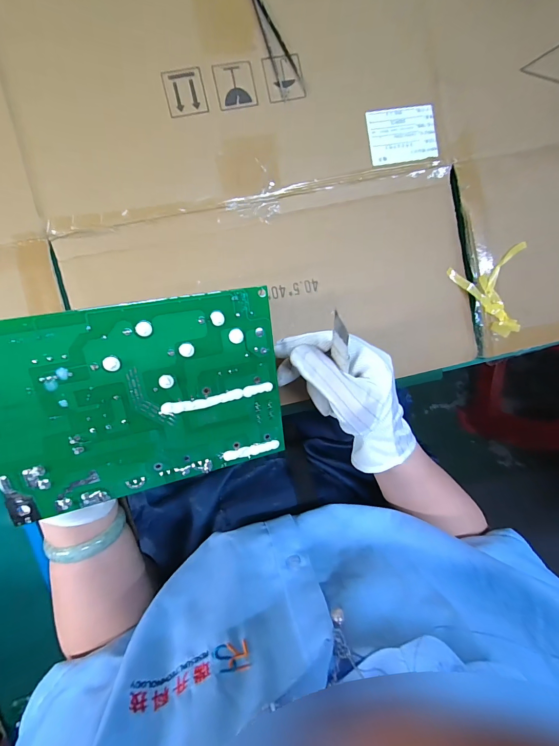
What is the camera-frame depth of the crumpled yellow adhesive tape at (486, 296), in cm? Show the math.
Opposite edges: (514, 245), (514, 333)
True size parallel to the image plane ≈ 9.2 cm
Size in the image = 333 - 245 = 88 px
Focal length ≈ 330 px
Depth = focal length * true size / size in the image = 330 * 9.2 / 88 = 34.5 cm
